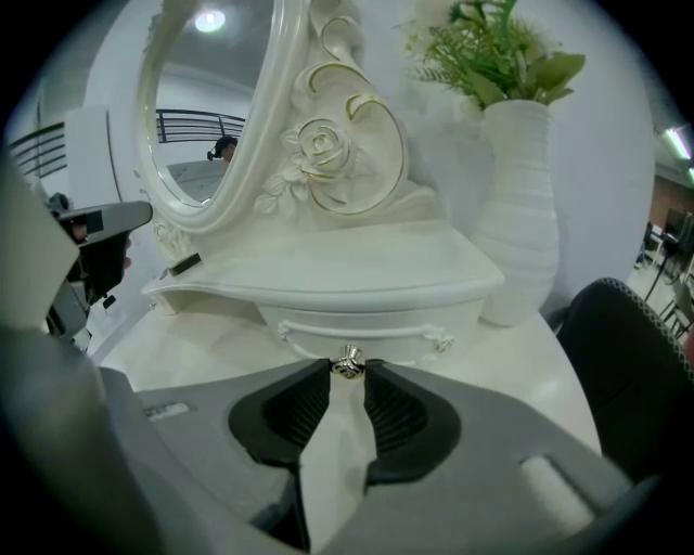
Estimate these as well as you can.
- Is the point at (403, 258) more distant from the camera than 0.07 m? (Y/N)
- Y.
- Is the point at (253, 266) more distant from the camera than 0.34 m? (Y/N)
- N.
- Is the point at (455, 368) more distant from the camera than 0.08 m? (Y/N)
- Y.
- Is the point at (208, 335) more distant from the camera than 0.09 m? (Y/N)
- Y.
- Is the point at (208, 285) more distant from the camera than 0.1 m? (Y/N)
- Y.
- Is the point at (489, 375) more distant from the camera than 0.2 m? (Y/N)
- N.
